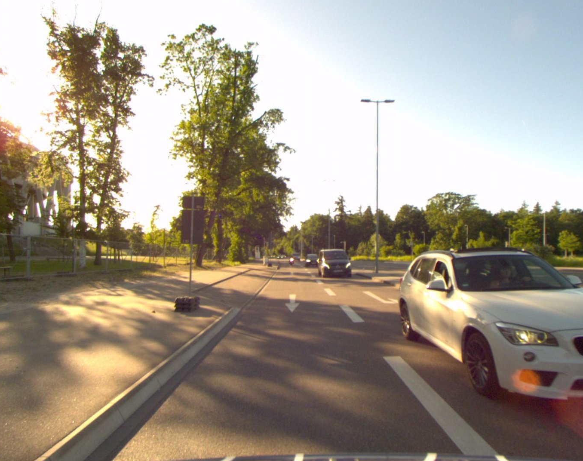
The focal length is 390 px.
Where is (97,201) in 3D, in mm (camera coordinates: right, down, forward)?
(-17197, -2538, 35737)

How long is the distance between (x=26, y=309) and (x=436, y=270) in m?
10.4

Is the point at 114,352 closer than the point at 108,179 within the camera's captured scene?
Yes

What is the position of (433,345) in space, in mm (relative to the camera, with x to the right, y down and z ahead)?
(1977, 1594, 5256)

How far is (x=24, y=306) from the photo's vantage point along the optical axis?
10.9 m

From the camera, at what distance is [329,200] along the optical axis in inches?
2264

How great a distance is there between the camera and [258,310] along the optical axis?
12218 mm

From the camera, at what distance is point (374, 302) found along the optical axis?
12.9 m

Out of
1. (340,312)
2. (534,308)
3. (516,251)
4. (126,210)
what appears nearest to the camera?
(534,308)

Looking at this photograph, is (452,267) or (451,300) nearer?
(451,300)

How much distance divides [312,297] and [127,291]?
23.9 ft

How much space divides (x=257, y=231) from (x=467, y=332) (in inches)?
2418

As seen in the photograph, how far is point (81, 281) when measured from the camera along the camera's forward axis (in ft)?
61.7

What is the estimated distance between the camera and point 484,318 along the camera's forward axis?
437 centimetres

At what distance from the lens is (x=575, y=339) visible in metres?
3.81

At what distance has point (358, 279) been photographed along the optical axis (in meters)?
23.4

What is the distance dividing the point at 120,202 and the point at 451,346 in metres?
34.2

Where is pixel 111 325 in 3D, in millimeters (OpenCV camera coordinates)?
(-3840, 2056, 8372)

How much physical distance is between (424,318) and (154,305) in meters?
8.93

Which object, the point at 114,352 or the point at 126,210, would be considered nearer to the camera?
the point at 114,352

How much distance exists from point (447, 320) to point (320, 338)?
3470 millimetres

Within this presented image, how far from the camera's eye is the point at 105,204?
99.1ft

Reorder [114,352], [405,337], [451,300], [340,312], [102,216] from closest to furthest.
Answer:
[451,300]
[114,352]
[405,337]
[340,312]
[102,216]
